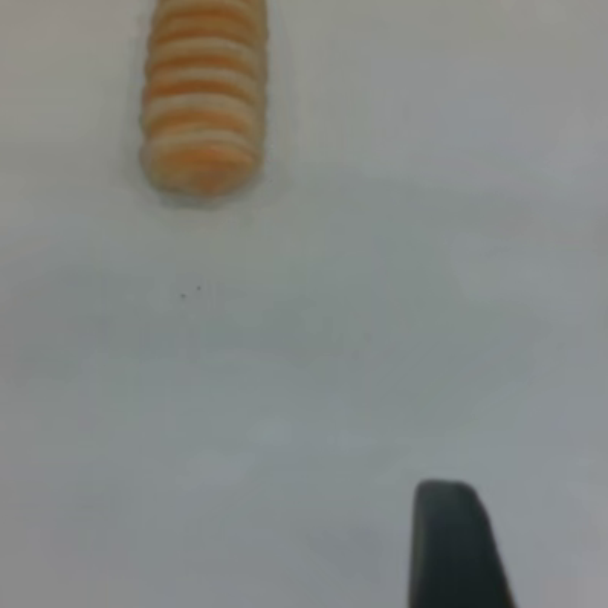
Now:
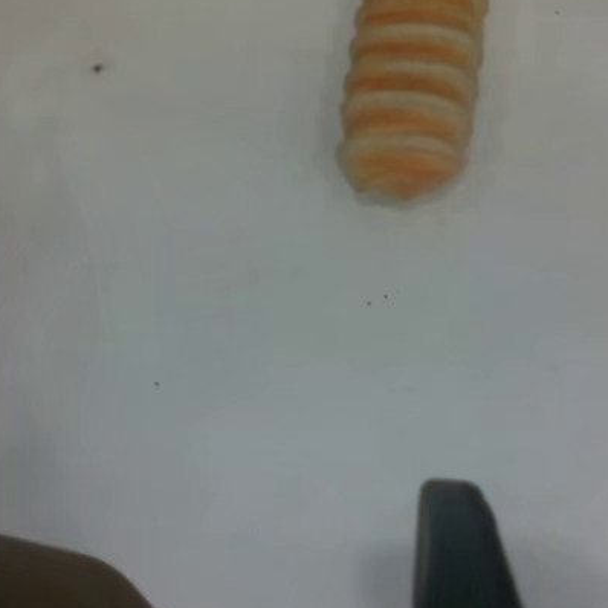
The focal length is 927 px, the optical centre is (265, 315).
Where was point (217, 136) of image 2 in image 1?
[23, 158]
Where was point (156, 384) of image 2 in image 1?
out of view
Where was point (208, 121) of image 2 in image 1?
[13, 146]
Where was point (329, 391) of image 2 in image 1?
[150, 382]
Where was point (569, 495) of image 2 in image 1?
[393, 453]
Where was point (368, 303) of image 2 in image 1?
[183, 296]
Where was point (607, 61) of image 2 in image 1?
[379, 77]
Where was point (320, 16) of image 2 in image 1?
[116, 52]
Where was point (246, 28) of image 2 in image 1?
[47, 64]
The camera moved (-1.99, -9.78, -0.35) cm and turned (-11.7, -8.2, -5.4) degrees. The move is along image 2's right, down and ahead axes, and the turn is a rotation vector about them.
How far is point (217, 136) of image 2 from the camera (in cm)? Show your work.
Match in image 1: (23, 158)
Lens distortion: small
Without the rotation = (23, 158) rotated by (11.7, 8.2, 5.4) degrees = (176, -57)
Parallax in y = -57 − 136 = -193 px
Pixels from centre = -57 − 315 = -372 px
Depth = (focal length × move down − pixels from centre × move ahead) ÷ parallax = (927 × (-9.78) − (-372) × (-0.35)) ÷ (-193) = (-9066.06 − 130.2) ÷ (-193) = -9196.26 ÷ (-193) = 47.6 cm
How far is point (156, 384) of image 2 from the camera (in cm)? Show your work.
Match in image 1: out of view, so can't triangulate
Estimated depth ≈ 45.2 cm
